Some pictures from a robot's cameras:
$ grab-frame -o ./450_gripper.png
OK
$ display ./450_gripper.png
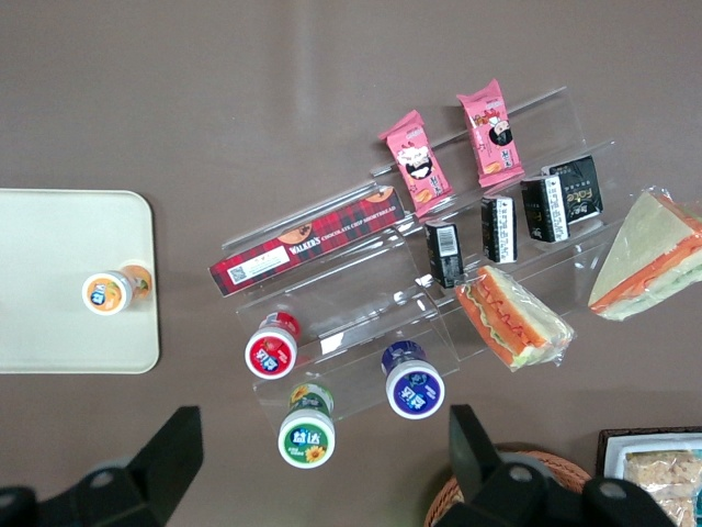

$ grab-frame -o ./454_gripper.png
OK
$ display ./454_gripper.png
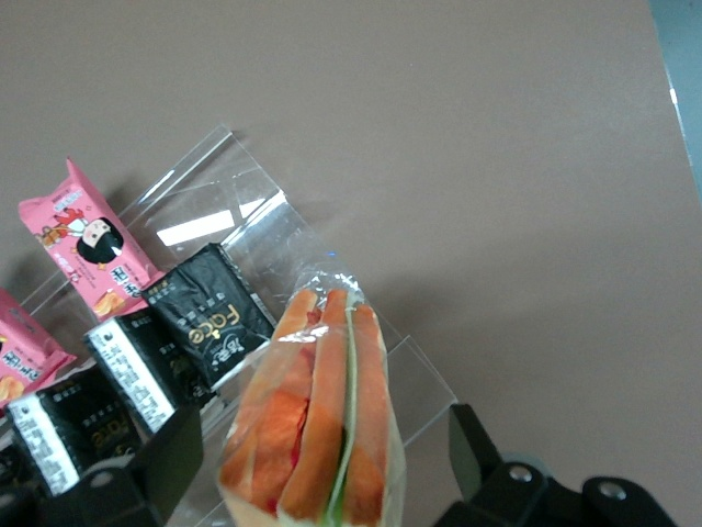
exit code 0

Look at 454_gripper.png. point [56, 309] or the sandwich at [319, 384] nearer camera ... The sandwich at [319, 384].
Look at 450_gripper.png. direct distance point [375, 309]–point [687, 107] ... 0.533 m.
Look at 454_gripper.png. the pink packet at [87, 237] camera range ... 0.296 m.
